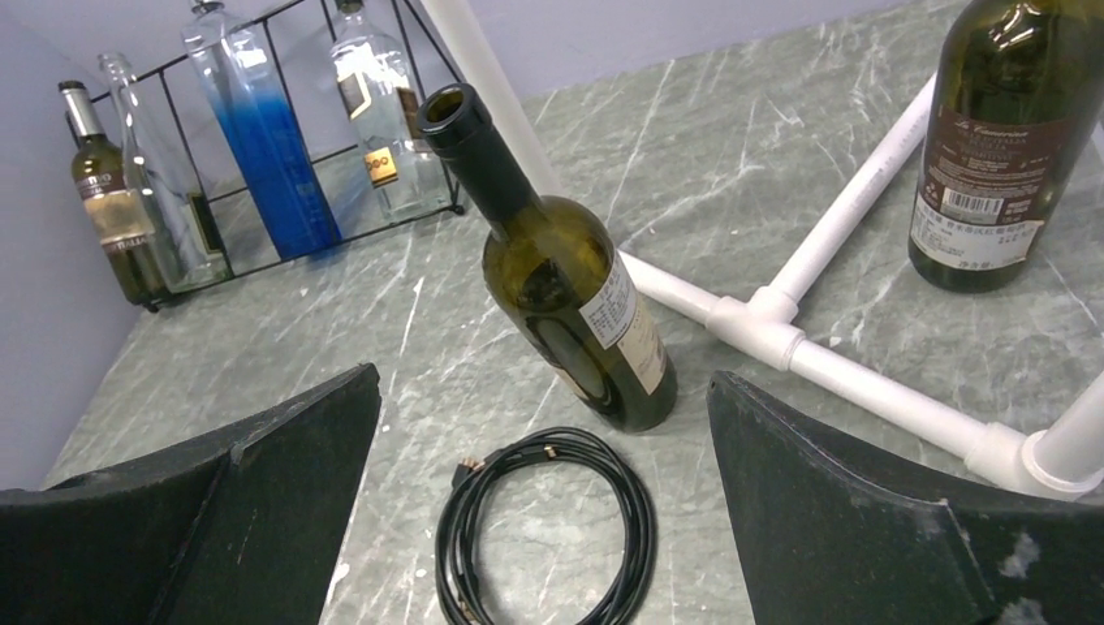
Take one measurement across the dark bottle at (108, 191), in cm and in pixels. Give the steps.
True size ≈ 29.1 cm
Opposite edges: (61, 83), (156, 300)
Apparent size = √((156 - 61)² + (300 - 83)²) = 237 px
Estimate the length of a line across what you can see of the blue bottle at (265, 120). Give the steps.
True size ≈ 7.8 cm
Opposite edges: (227, 138), (290, 110)
Apparent size = √((290 - 227)² + (138 - 110)²) = 69 px
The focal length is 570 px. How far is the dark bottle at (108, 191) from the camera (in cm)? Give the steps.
Distance from the camera = focal length · true size / apparent size = 570 · 29.1 / 237 = 70.0 cm
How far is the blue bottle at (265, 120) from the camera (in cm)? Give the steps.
Distance from the camera = focal length · true size / apparent size = 570 · 7.8 / 69 = 64.4 cm
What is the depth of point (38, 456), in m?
0.708
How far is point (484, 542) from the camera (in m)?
0.439
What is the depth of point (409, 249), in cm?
66.0
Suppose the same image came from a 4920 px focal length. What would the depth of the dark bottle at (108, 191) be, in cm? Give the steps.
Distance from the camera = focal length · true size / apparent size = 4920 · 29.1 / 237 = 604.1 cm
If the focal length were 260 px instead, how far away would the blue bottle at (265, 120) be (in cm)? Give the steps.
Distance from the camera = focal length · true size / apparent size = 260 · 7.8 / 69 = 29.4 cm
